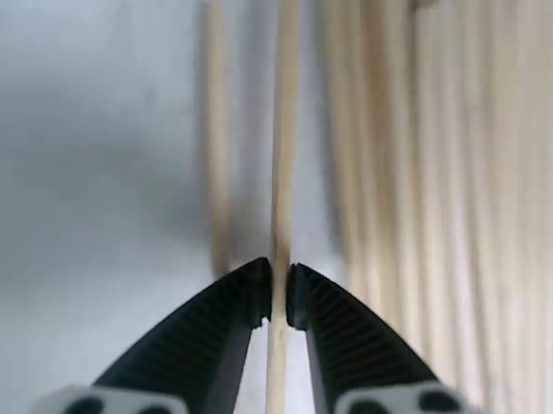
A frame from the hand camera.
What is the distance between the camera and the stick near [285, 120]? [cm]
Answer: 12.4 centimeters.
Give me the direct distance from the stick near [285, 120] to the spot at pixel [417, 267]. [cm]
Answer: 6.3 centimeters.
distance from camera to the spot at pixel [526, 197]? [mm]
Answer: 139 millimeters.
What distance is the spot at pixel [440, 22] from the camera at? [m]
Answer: 0.124 meters.
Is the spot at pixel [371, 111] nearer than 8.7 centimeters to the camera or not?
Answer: Nope.
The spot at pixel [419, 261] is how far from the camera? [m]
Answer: 0.135 meters.
